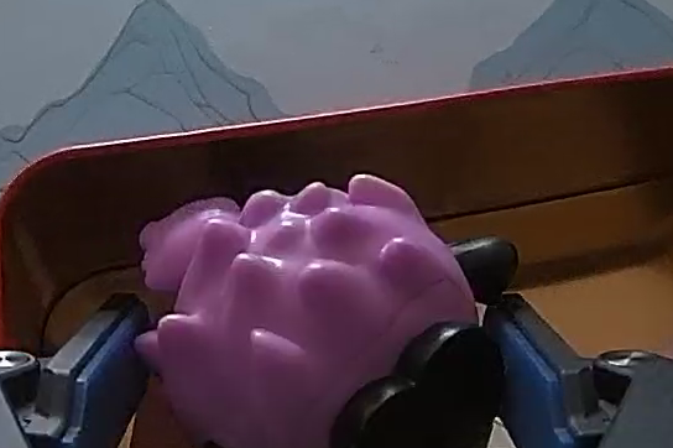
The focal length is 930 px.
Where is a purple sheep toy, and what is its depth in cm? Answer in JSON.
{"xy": [322, 353], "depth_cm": 12.1}
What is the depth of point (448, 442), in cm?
12.5
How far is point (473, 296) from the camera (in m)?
0.134
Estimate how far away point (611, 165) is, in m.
0.204
